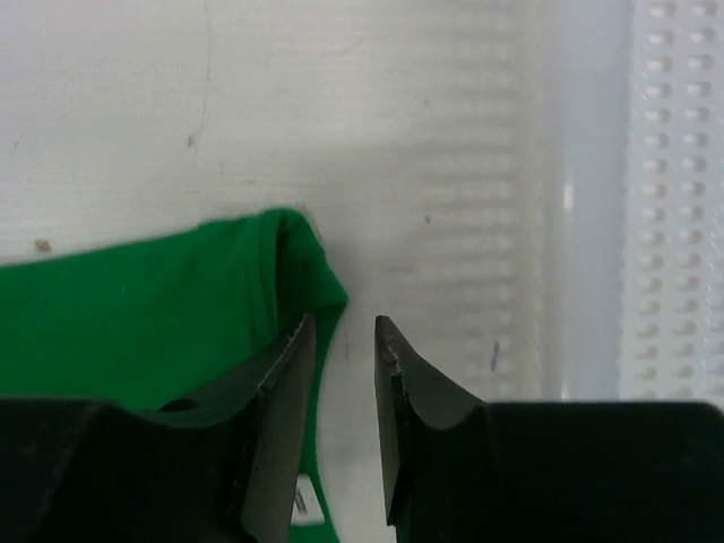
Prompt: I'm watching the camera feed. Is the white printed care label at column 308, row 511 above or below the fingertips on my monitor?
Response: In the image, the white printed care label at column 308, row 511 is below the fingertips.

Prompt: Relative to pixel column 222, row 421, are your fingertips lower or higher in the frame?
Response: The fingertips are higher in the frame.

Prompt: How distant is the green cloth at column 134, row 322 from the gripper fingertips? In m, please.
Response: Distance is 0.085 m.

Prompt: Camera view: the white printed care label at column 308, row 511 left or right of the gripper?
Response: Hmm, left.

